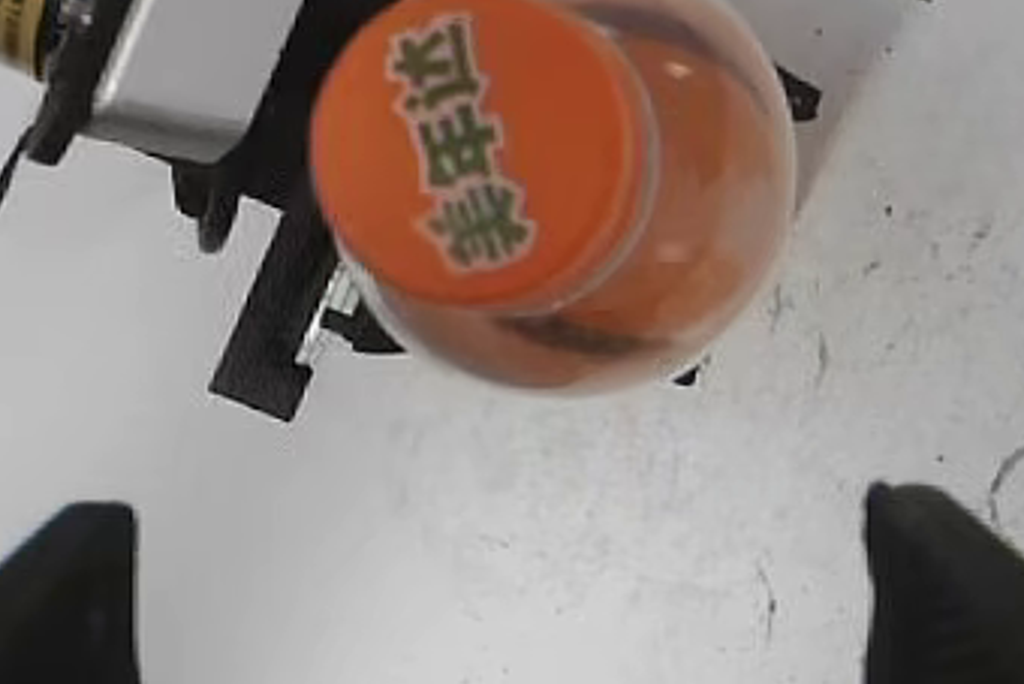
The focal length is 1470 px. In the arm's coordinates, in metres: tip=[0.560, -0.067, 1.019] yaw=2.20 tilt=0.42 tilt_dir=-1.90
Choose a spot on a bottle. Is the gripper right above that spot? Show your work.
Bottle: pixel (552, 149)
Where the gripper would land: (735, 316)
Offset right in the picture ≈ 0.000 m
Offset up in the picture ≈ 0.038 m
Picture right, in the arm's axes = (cos(yaw), sin(yaw)) = (cos(2.20), sin(2.20)) = (-0.589, 0.808)
Picture up, in the arm's axes = (-sin(yaw), cos(yaw)) = (-0.808, -0.589)
Move = offset right · picture right + offset up · picture up = 0.000 · (-0.589, 0.808) + 0.038 · (-0.808, -0.589) = (-0.031, -0.022) m
Target = tip + move = (0.560, -0.067) + (-0.031, -0.022) = (0.529, -0.089) m
Distance to move = √((-0.031)² + (-0.022)²) = 0.038 m
Lined up (within 0.02 m)? 0.038 ≥ 0.02, so no
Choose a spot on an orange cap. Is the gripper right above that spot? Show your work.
Orange cap: pixel (480, 155)
Where the gripper would land: (735, 316)
Offset right in the picture ≈ -0.006 m
Offset up in the picture ≈ 0.038 m
Picture right, in the arm's axes = (cos(yaw), sin(yaw)) = (cos(2.20), sin(2.20)) = (-0.589, 0.808)
Picture up, in the arm's axes = (-sin(yaw), cos(yaw)) = (-0.808, -0.589)
Move = offset right · picture right + offset up · picture up = -0.006 · (-0.589, 0.808) + 0.038 · (-0.808, -0.589) = (-0.027, -0.027) m
Target = tip + move = (0.560, -0.067) + (-0.027, -0.027) = (0.533, -0.094) m
Distance to move = √((-0.027)² + (-0.027)²) = 0.038 m
Lined up (within 0.02 m)? 0.038 ≥ 0.02, so no
